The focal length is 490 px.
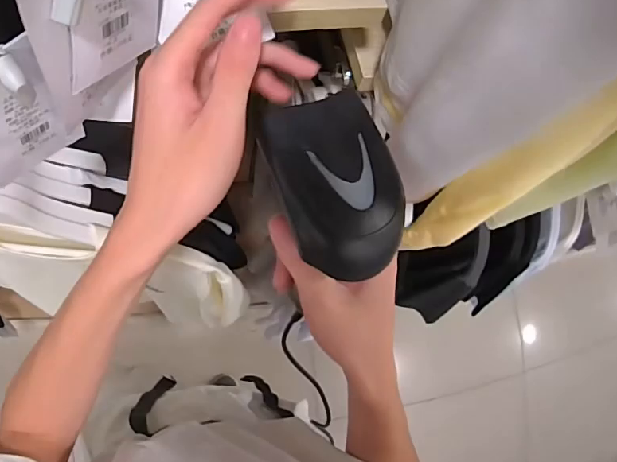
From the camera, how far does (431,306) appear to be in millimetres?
902

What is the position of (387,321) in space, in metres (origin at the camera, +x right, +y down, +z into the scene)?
(0.052, 0.058, 0.310)

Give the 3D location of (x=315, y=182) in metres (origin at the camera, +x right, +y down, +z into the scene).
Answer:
(0.004, -0.024, 0.249)

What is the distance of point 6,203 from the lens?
42.6cm

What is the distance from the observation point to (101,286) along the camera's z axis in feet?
0.87

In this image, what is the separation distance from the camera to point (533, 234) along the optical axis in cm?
73.8

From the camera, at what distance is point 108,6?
8.94 inches

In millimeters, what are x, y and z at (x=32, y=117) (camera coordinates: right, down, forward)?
(-167, -69, 258)

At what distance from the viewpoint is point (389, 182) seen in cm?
25.9

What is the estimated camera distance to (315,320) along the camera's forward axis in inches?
11.72

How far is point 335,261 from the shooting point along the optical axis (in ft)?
0.87

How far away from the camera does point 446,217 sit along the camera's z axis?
29.5cm
